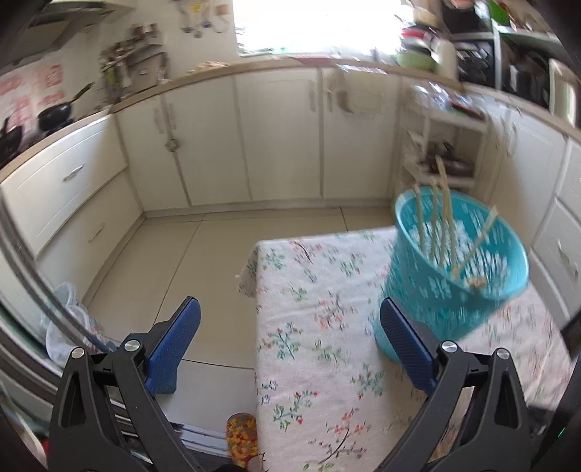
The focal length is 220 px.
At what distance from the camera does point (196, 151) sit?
98.3 centimetres

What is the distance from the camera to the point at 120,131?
859 millimetres

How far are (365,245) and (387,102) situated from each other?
826mm

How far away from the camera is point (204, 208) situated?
1.210 m

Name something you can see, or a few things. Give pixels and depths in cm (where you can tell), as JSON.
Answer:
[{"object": "floral tablecloth", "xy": [326, 327], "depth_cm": 24.8}, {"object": "teal cut-out basket", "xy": [461, 268]}]

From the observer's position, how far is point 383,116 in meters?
0.847

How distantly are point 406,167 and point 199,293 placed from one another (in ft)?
3.390

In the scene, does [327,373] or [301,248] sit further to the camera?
[301,248]

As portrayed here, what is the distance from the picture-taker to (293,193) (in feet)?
3.741

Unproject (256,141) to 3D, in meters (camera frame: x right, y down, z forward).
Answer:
(-0.153, -0.437, 0.958)

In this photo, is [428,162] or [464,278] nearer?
[464,278]

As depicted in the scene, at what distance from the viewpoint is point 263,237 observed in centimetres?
106.1

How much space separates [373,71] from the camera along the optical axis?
62.7 cm

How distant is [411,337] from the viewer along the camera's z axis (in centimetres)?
7.4

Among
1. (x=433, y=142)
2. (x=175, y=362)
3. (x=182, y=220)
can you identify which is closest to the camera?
(x=175, y=362)

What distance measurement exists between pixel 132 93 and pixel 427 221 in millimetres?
1705

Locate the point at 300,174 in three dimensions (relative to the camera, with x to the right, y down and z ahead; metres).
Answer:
(0.053, -0.300, 1.067)

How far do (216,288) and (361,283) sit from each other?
2.237 ft
